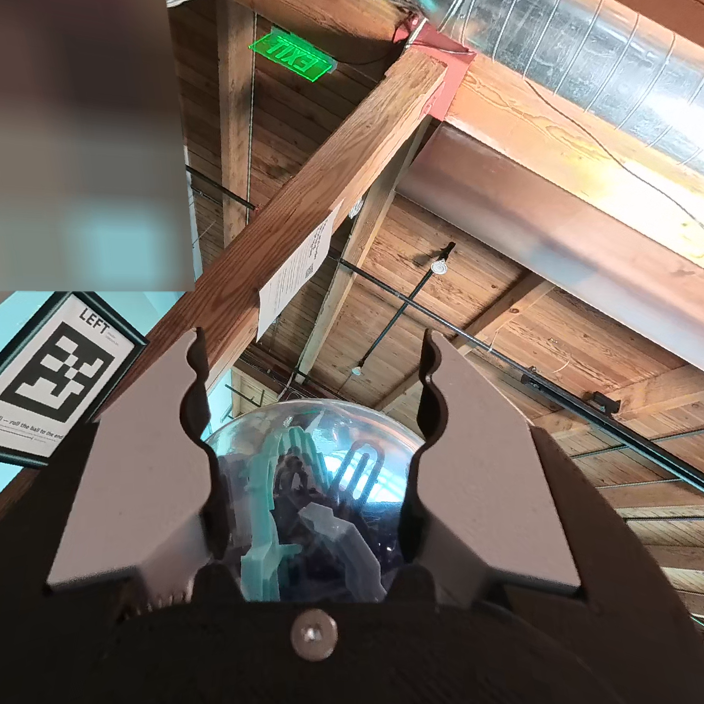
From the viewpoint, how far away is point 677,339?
160.5 centimetres

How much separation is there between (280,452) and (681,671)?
123mm

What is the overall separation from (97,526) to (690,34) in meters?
2.56

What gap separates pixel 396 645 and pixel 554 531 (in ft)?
0.12

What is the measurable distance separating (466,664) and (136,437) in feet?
0.23

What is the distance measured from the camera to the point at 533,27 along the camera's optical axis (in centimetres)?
130.6

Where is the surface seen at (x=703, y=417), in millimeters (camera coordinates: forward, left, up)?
(3267, -2653, -511)

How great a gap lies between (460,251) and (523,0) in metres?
1.86

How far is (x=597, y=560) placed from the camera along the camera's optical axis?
0.215ft

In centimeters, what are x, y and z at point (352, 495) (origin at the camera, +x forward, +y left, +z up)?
(14.6, 0.1, -5.4)

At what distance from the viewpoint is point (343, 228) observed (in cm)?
344.8

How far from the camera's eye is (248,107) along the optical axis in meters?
2.83

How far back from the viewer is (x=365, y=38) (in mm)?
1726

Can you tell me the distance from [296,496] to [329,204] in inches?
46.35

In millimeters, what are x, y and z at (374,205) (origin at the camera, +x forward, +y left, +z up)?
(2747, -132, 1005)

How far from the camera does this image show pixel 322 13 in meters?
1.72

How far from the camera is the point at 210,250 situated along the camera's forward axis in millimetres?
4572

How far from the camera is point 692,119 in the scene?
1.33 m
